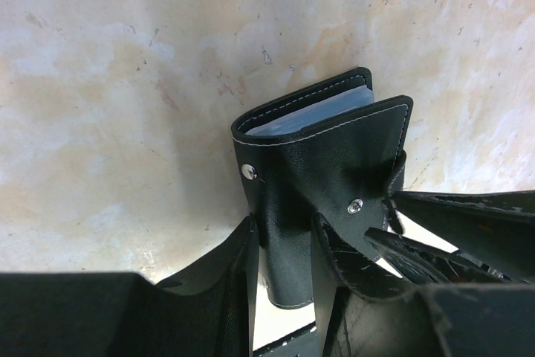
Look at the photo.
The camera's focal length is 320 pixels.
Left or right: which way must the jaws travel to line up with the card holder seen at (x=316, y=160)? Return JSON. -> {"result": "right"}
